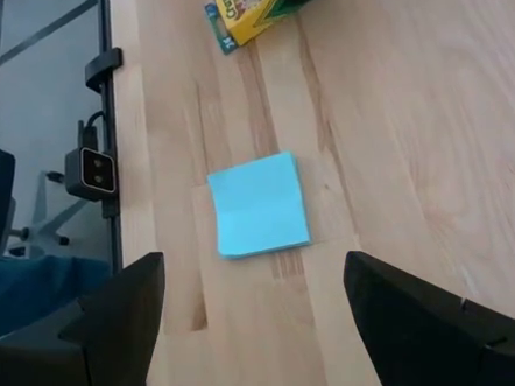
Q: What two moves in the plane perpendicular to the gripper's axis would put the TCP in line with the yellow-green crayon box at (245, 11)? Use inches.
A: right: 0.6, up: 3.9
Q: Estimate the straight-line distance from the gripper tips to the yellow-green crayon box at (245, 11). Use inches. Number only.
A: 12.4
